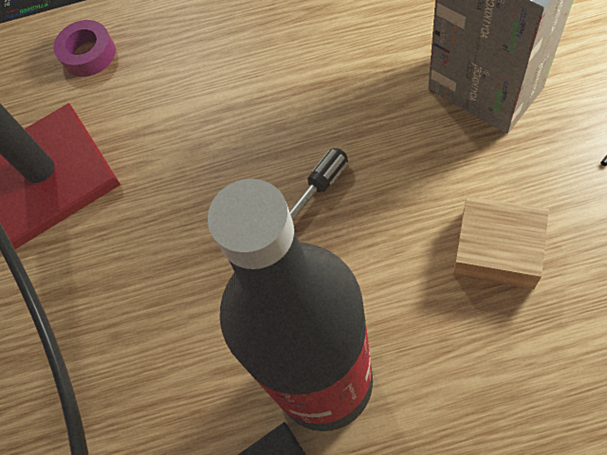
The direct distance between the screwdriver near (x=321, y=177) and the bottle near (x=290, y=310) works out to 28.3 cm.
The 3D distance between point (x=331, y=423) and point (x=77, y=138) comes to 35.3 cm.
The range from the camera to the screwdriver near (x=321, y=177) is 57.1 cm.
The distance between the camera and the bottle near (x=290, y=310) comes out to 30.0 cm.
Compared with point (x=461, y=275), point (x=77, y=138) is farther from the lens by 8.7 cm.
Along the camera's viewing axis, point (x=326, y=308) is 31.5 cm out.
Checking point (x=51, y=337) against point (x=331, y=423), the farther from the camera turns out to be point (x=331, y=423).
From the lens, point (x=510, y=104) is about 55.1 cm away.
